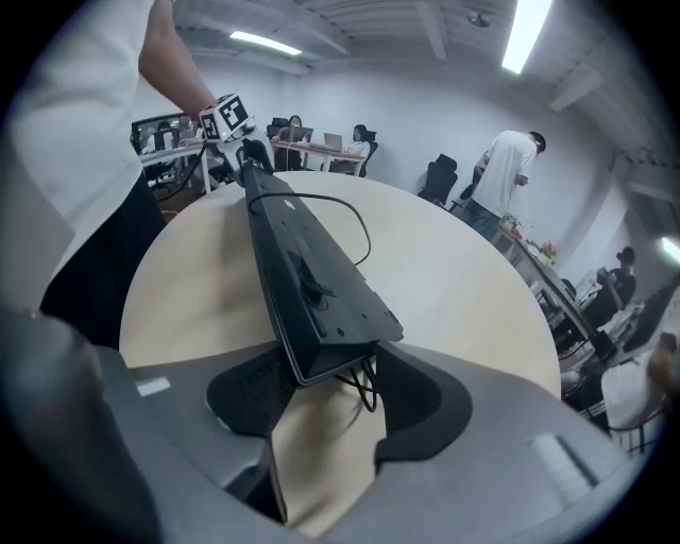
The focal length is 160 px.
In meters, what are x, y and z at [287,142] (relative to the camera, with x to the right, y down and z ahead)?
(-0.603, -1.406, 1.484)

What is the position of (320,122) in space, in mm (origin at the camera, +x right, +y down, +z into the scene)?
(-358, -2508, 2195)

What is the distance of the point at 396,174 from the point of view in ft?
7.051

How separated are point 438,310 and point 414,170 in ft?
8.224

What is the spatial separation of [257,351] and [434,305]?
0.683 ft

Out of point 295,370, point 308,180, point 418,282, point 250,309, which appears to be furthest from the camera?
point 308,180

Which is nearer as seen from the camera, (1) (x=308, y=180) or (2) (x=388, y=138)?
(1) (x=308, y=180)

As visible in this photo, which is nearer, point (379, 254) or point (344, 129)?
point (379, 254)

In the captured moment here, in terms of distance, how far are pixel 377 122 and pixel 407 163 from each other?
75.7cm

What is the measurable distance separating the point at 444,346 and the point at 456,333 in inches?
1.22

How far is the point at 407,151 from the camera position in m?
1.894

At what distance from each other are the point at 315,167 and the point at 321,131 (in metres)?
0.663

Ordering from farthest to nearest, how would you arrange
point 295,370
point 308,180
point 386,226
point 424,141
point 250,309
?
1. point 424,141
2. point 308,180
3. point 386,226
4. point 250,309
5. point 295,370

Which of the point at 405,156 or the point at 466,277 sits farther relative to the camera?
the point at 405,156

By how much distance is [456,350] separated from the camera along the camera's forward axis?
0.483 ft

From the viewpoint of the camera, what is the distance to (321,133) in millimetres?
2293

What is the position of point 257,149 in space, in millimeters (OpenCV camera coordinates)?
(-188, -268, 288)

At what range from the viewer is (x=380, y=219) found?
367 mm

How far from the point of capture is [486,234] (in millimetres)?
1130

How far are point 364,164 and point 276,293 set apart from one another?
236.8 cm

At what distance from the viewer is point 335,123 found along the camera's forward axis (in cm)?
210.9

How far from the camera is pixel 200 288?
0.140 meters

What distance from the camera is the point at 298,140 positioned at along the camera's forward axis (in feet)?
4.885
